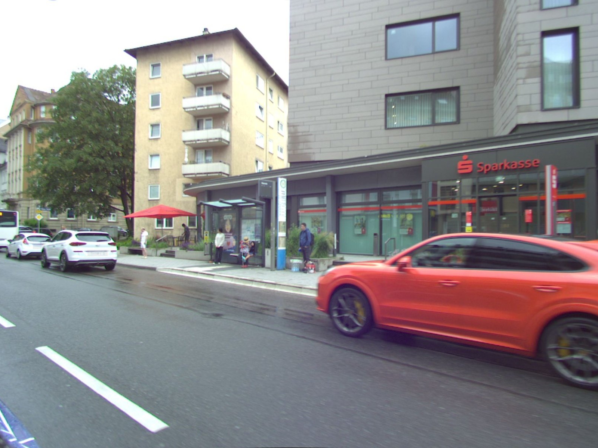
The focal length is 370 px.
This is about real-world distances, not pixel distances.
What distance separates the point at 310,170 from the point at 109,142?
2423 centimetres

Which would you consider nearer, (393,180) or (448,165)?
(448,165)

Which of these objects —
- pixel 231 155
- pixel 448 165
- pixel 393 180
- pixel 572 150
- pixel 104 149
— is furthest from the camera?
pixel 104 149

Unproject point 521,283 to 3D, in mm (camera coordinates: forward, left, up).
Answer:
(4338, -2557, -664)

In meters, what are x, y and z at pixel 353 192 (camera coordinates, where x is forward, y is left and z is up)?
(17.97, -2.59, 1.50)

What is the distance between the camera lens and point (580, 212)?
1136 centimetres

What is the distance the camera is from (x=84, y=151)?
3374cm

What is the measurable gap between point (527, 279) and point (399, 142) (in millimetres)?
15450

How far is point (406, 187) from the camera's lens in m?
16.2

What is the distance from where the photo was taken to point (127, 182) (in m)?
41.4

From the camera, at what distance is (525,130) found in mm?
13175

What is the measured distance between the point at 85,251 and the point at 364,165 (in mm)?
11562

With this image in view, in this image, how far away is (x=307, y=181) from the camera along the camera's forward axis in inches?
770

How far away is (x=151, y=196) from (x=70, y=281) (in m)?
23.6

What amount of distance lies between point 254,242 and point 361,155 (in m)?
7.93

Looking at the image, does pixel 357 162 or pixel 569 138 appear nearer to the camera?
pixel 569 138

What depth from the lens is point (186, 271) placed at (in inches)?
550

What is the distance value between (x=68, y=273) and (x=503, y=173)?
51.5 feet

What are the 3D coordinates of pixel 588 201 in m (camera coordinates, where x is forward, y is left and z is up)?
(11.17, -8.53, 0.65)

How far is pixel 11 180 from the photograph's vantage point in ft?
174

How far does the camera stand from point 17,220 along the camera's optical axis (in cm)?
2628

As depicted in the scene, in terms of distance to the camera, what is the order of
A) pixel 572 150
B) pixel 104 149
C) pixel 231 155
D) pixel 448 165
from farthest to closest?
pixel 104 149 → pixel 231 155 → pixel 448 165 → pixel 572 150

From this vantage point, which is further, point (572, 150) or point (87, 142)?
point (87, 142)
